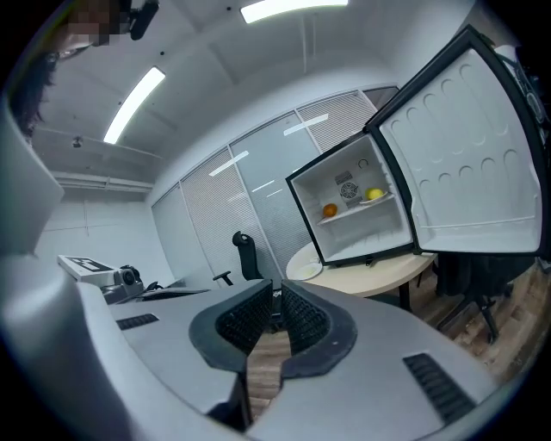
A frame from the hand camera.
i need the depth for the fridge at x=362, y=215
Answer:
Looks like 60 cm.
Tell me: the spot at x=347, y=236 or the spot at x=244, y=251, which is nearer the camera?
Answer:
Pretty sure it's the spot at x=347, y=236.
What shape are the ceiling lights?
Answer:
The ceiling lights are long, thin rectangles.
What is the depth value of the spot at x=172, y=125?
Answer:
I'd estimate 190 cm.
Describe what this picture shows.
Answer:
A wide-angle view from a gripper in an office shows a small open fridge on a table, with an orange fruit and a yellow fruit on its shelf, and office chairs nearby.
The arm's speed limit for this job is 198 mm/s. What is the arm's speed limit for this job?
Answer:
The arm's speed limit is 198 mm/s.
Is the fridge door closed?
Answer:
No, it's open.
